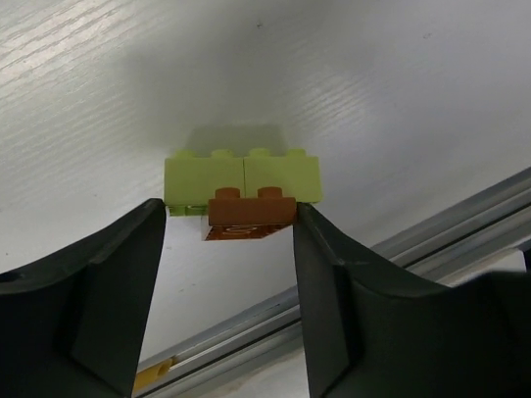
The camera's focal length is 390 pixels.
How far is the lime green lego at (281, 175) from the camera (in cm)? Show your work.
Actual size: about 3.0 cm
Edges: (245, 175), (319, 175)
Size in the image = 319 - 245 = 74 px
Depth = focal length * actual size / size in the image = 390 * 3.0 / 74 = 15.8 cm
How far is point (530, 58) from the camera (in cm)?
18.4
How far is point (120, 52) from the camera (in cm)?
15.6
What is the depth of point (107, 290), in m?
0.090
